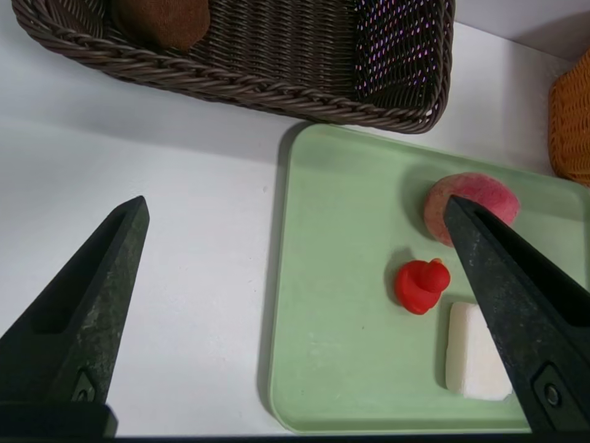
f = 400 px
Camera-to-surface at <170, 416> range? 11.9 inches
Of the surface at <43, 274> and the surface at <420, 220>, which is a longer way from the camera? the surface at <420, 220>
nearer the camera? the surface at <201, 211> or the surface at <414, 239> the surface at <201, 211>
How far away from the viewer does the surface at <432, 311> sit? 15.6 inches
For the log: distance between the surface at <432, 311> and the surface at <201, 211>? 9.5 inches
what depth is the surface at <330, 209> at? 14.7 inches
